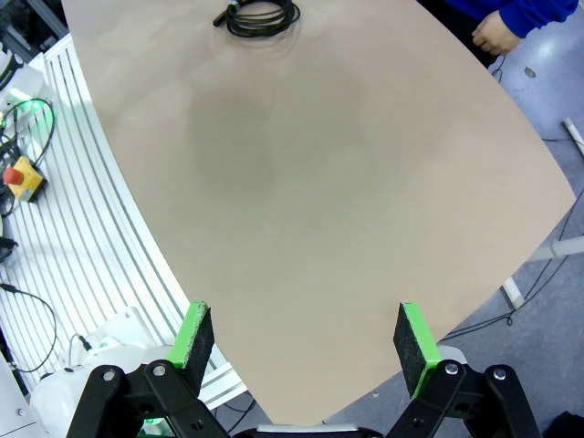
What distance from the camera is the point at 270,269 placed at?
0.42 metres

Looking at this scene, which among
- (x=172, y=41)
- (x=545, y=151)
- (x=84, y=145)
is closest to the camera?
(x=545, y=151)

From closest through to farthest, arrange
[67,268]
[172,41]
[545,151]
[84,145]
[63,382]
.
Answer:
[63,382] → [545,151] → [172,41] → [67,268] → [84,145]

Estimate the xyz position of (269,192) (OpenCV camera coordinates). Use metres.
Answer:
(-0.031, -0.046, 0.436)

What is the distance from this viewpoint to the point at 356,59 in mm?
468

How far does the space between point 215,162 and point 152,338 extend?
34.6 centimetres

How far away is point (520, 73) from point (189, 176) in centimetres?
196.9

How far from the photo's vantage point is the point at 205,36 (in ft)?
1.60

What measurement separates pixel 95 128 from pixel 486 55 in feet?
3.07

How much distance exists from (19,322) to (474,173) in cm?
97.2

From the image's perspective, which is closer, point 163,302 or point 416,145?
point 416,145

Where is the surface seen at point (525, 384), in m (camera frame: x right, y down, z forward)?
(1.095, 0.745, 1.150)

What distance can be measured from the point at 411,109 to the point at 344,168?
14.3cm

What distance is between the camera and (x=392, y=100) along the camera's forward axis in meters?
0.45

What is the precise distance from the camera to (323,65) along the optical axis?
46.8cm

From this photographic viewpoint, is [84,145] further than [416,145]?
Yes

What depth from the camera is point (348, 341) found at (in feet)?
1.31

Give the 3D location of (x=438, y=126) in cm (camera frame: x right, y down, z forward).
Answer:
(21.6, -14.9, 44.4)

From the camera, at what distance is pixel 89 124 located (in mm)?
636

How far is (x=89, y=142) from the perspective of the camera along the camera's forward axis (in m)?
0.63

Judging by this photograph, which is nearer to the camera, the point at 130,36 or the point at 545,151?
the point at 545,151

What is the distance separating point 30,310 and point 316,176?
2.287ft

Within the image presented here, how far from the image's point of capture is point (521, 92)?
1.43 metres
